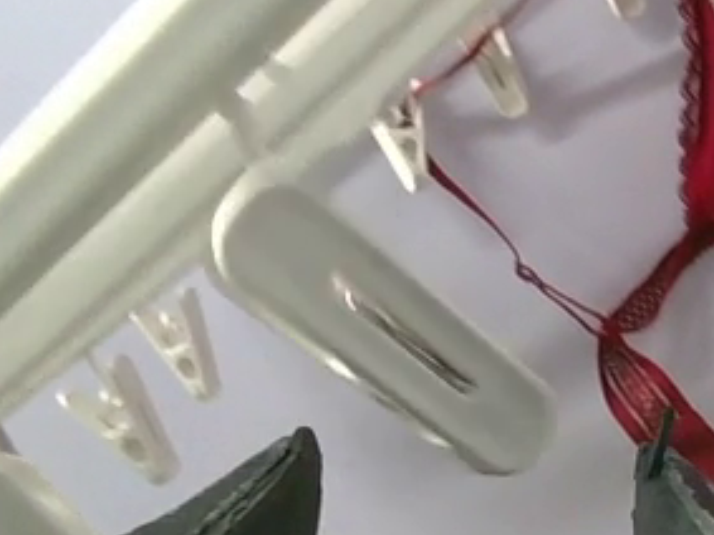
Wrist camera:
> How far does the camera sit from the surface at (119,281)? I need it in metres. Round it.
0.15 m
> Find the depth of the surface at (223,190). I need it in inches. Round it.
6 in
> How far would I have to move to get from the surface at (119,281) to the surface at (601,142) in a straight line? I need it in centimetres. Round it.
37 cm
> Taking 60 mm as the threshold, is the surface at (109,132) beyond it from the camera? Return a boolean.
true
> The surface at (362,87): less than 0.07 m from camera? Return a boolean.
false
